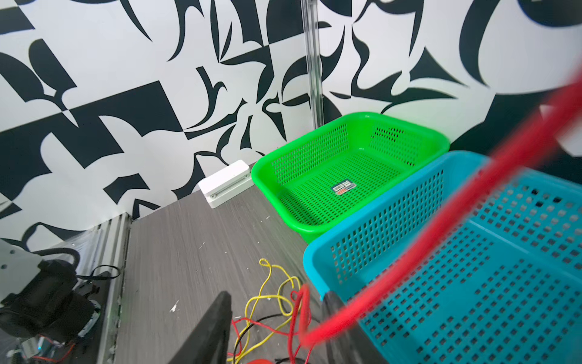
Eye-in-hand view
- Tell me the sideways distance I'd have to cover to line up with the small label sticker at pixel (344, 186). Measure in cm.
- I'd say 15.3 centimetres right.
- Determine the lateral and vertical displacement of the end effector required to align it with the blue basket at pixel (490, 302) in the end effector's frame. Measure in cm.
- The sideways and vertical offset from the gripper's axis to the blue basket at pixel (490, 302) is 28.1 centimetres right and 16.7 centimetres down.
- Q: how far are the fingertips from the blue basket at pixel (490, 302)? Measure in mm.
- The blue basket at pixel (490, 302) is 347 millimetres away.
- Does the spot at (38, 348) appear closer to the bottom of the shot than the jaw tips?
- Yes.
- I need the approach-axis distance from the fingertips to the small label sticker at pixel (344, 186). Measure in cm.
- Around 38.0 centimetres forward.
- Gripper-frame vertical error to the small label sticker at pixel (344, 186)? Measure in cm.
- The TCP, moving up or down in gripper coordinates to center on the small label sticker at pixel (344, 186), needs to go 13.9 centimetres down.
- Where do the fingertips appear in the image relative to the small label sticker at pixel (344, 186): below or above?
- In the image, the fingertips are below the small label sticker at pixel (344, 186).
